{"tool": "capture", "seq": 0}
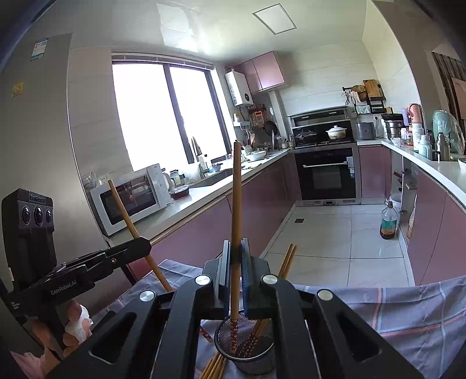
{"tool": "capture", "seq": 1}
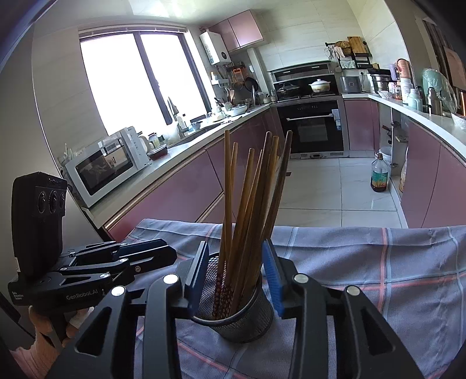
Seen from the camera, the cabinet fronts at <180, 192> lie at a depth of 2.9 feet.
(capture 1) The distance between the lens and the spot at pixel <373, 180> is 4.1 feet.
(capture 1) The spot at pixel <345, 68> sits 5.0 feet from the camera.
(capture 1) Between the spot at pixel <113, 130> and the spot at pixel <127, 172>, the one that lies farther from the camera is the spot at pixel <113, 130>.
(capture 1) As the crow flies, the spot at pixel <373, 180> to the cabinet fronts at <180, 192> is 5.1 feet.
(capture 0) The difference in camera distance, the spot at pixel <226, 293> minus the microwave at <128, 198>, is -2.4 feet.
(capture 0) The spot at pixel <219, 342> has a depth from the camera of 0.6 feet.
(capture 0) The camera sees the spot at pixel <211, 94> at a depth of 6.9 feet.
